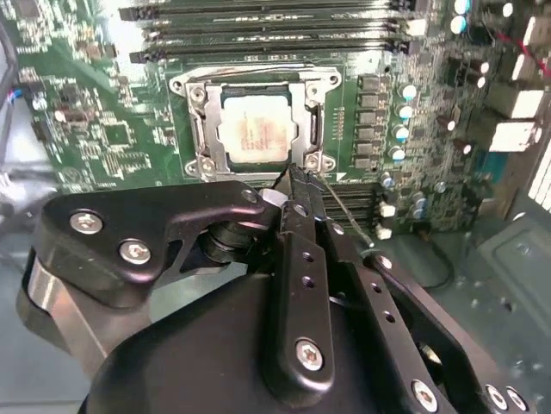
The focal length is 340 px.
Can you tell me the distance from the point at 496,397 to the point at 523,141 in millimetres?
171

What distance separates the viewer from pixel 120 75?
202mm

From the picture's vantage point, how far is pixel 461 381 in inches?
3.26

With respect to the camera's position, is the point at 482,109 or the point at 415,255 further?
the point at 415,255

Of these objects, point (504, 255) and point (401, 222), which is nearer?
point (504, 255)

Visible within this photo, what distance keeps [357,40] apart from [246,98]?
71 mm

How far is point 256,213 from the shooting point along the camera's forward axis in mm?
107

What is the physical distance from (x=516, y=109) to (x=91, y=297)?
0.221m

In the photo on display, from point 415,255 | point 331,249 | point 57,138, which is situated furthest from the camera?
point 415,255

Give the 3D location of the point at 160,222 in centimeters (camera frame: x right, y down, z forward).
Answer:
(-2.7, 0.4, 8.0)

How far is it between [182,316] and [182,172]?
0.595ft

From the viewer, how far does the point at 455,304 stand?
210 mm

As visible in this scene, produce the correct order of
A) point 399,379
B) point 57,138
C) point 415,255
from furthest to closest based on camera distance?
point 415,255 > point 57,138 > point 399,379

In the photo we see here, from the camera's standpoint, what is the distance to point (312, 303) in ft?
0.248

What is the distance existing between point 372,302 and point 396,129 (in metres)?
0.159

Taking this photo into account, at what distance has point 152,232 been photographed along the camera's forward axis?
3.00 inches

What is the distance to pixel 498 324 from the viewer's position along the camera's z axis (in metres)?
0.190

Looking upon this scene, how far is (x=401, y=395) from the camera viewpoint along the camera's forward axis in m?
0.062

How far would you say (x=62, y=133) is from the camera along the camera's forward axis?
0.723 ft

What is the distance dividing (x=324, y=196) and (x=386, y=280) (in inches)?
5.49

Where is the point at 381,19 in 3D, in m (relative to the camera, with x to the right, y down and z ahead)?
(0.059, -0.101, 0.184)

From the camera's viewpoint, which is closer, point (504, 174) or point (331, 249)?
point (331, 249)

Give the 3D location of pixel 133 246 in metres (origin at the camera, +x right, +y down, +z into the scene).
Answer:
(-0.029, 0.008, 0.070)
